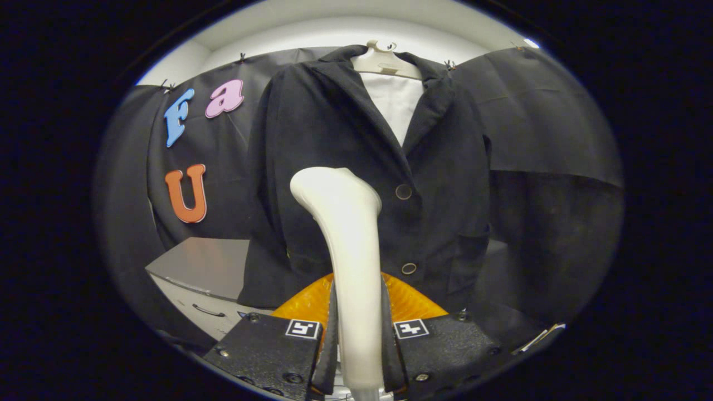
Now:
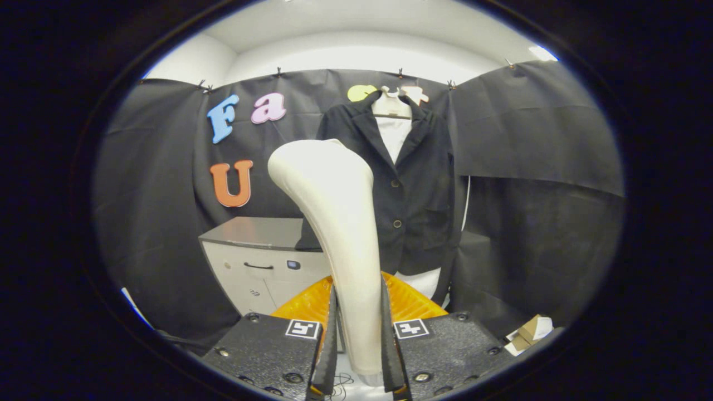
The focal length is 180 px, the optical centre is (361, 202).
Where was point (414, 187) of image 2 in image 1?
[439, 194]
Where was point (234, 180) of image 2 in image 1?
[188, 190]
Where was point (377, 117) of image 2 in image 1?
[362, 73]
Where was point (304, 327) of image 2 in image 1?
on the gripper
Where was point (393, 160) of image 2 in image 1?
[399, 139]
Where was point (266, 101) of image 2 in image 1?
[223, 90]
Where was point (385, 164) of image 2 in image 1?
[385, 143]
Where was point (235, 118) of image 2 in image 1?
[188, 115]
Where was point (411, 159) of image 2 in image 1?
[432, 142]
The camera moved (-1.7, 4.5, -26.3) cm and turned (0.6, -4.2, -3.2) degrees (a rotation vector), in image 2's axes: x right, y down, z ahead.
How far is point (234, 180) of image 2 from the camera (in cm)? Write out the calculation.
In image 1: (188, 190)
Lens distortion: too large to triangulate
Estimated depth ≈ 84.4 cm
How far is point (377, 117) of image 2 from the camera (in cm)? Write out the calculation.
In image 1: (362, 73)
Lens distortion: too large to triangulate
Estimated depth ≈ 50.6 cm
